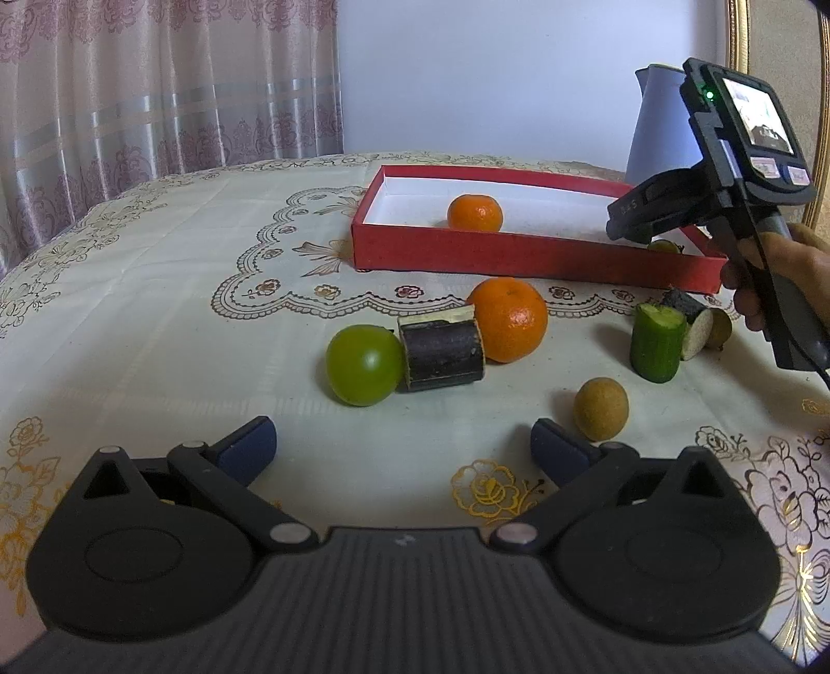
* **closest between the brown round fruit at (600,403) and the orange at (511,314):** brown round fruit
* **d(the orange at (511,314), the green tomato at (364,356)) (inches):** 3
